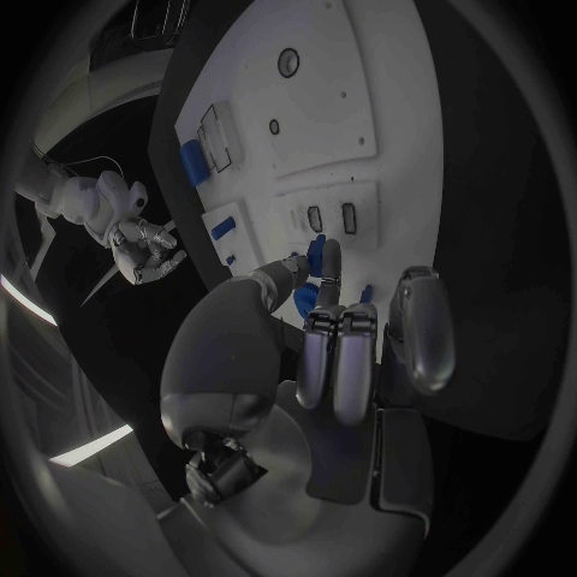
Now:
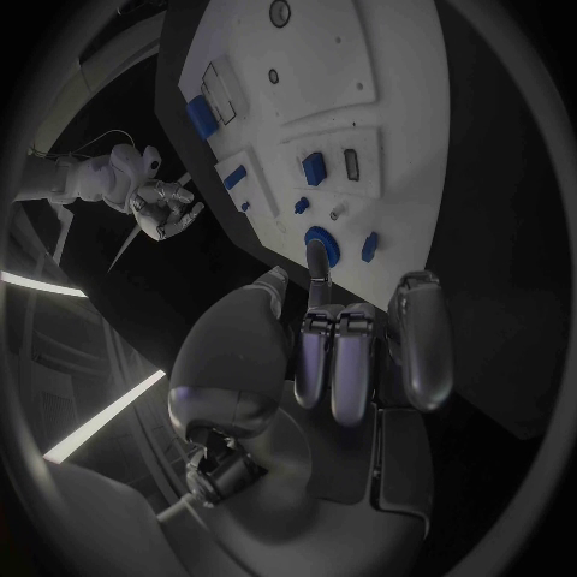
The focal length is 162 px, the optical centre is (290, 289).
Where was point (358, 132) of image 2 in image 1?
[358, 186]
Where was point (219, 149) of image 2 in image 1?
[208, 198]
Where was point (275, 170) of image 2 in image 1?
[266, 224]
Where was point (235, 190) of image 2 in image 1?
[221, 242]
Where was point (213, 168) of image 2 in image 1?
[200, 218]
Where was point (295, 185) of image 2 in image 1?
[286, 240]
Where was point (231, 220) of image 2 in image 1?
[213, 274]
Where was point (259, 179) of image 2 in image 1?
[248, 233]
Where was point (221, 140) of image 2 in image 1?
[211, 188]
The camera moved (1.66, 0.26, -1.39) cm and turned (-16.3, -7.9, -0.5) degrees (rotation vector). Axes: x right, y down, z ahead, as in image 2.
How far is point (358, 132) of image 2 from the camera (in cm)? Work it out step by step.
Match in image 1: (358, 186)
Lens distortion: too large to triangulate
Estimated depth ≈ 9.7 cm
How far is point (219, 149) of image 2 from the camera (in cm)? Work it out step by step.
Match in image 1: (208, 198)
Lens distortion: too large to triangulate
Estimated depth ≈ 25.5 cm
